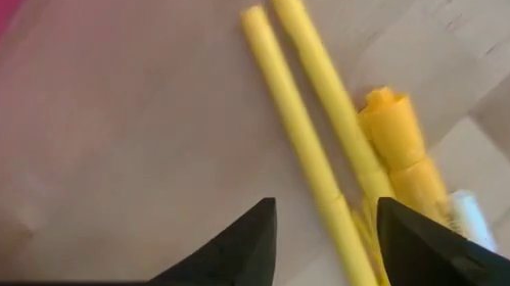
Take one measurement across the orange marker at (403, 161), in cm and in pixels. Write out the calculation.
Real size ~ 1.6 cm
Edge pixels: (385, 169), (427, 152)
Apparent size = sqrt((427 - 385)**2 + (169 - 152)**2) = 45 px
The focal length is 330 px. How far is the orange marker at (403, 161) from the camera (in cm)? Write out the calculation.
Depth = focal length * real size / apparent size = 330 * 1.6 / 45 = 11.7 cm
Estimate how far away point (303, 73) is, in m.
0.120
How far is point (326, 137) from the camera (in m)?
0.123
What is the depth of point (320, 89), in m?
0.118
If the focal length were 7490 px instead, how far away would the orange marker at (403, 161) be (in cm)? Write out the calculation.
Depth = focal length * real size / apparent size = 7490 * 1.6 / 45 = 266.3 cm
